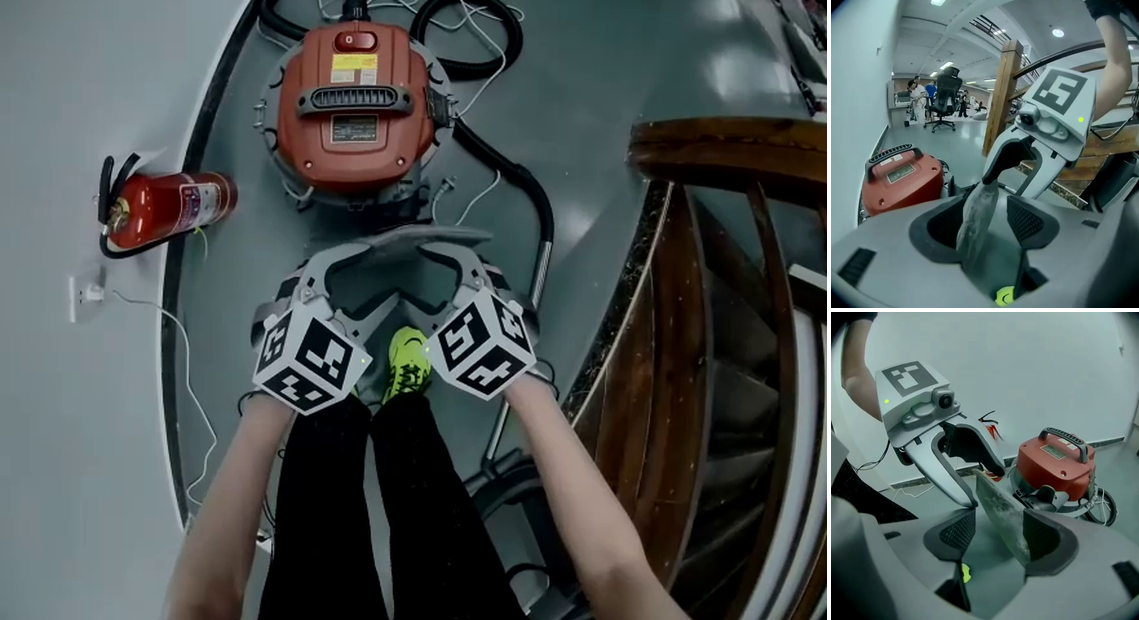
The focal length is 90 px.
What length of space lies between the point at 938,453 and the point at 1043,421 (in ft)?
2.230

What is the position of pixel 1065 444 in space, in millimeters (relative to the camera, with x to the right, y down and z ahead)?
(226, -62, 194)

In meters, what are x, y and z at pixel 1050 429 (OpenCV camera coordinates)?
(0.178, -0.102, 0.198)

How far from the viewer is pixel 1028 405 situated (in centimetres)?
45.5

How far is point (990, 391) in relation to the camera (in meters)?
0.418

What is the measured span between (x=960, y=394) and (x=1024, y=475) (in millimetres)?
540

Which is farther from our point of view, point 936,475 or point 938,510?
point 938,510

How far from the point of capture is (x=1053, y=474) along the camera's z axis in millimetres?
140

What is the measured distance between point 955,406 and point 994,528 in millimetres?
556

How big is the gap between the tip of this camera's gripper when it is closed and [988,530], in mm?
461

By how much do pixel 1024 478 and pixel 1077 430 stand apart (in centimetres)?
83.2

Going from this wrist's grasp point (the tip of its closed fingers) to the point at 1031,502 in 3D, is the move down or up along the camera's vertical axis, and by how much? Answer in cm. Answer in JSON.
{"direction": "down", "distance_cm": 2.3}

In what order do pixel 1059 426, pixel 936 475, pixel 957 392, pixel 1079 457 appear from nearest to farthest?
pixel 936 475, pixel 1079 457, pixel 957 392, pixel 1059 426

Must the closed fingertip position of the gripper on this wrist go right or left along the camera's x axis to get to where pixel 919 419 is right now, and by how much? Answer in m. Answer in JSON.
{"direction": "left", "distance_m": 0.099}

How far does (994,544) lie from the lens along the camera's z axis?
0.380 meters

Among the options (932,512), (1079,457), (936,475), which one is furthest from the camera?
(932,512)

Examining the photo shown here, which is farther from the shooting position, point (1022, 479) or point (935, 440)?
point (1022, 479)

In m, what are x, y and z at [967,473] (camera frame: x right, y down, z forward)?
(-0.153, 0.067, 0.806)

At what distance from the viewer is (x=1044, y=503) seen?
147 millimetres

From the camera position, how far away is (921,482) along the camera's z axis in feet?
2.794

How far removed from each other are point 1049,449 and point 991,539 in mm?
505

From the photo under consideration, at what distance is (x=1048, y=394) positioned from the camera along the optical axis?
1.283 feet

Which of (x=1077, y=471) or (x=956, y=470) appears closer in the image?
(x=1077, y=471)

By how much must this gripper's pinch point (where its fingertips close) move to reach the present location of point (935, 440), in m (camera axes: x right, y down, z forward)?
(-0.074, -0.085, 0.005)

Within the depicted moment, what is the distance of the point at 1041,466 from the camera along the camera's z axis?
16.0 cm

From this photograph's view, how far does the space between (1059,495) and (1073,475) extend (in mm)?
50

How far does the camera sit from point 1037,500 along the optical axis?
156mm
